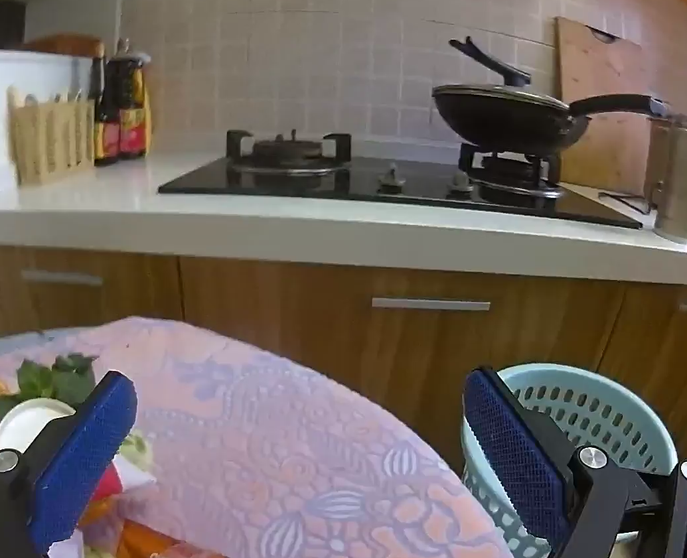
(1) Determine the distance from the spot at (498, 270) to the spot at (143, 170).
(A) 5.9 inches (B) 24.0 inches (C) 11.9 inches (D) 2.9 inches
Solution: B
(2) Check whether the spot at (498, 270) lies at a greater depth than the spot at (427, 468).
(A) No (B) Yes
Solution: B
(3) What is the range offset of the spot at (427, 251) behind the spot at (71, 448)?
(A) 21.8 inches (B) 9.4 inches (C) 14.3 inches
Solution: C
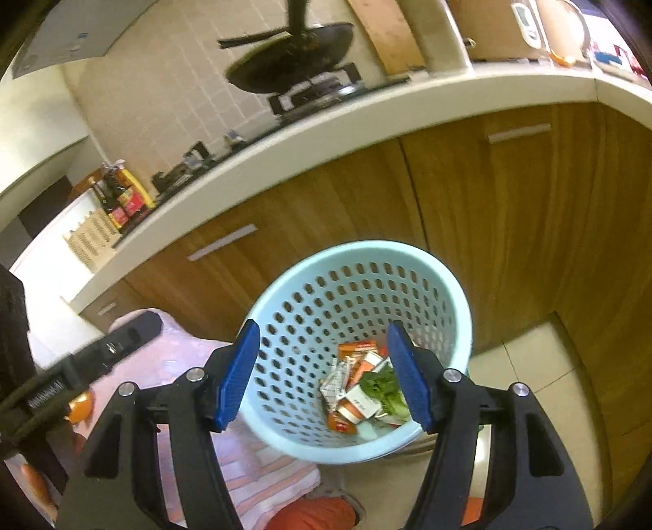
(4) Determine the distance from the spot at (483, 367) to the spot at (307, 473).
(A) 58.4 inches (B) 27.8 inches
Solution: B
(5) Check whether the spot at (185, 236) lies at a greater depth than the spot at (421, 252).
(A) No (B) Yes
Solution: B
